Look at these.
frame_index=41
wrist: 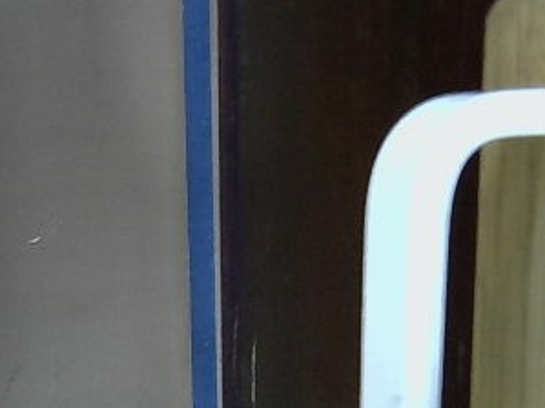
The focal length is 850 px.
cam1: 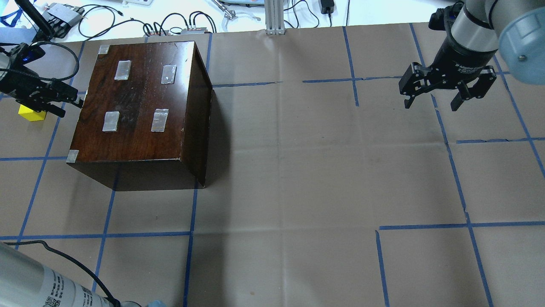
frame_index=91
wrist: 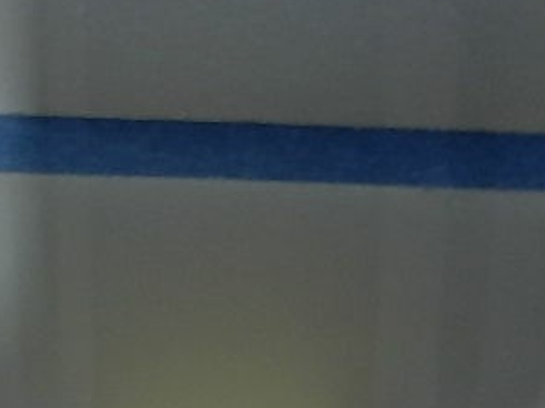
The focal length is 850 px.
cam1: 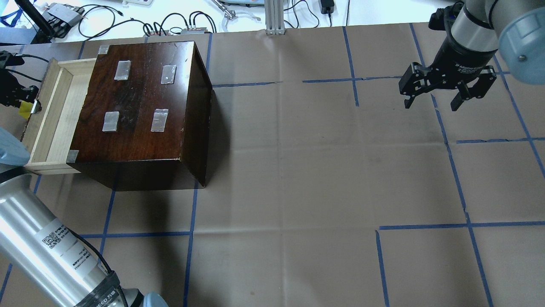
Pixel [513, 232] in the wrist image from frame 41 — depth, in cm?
15.4 centimeters.

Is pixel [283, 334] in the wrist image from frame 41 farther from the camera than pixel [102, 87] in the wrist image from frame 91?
Yep.

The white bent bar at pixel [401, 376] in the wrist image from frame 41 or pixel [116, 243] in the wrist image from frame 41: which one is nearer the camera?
The white bent bar at pixel [401, 376] in the wrist image from frame 41.

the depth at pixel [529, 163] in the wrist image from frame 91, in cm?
16.3 centimeters.

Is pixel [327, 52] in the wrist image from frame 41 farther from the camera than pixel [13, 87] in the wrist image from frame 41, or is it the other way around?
Pixel [13, 87] in the wrist image from frame 41.

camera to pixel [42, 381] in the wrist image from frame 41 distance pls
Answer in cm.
28.0 centimeters.

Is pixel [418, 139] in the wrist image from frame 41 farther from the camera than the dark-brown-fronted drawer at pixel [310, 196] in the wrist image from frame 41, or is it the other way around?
The dark-brown-fronted drawer at pixel [310, 196] in the wrist image from frame 41.

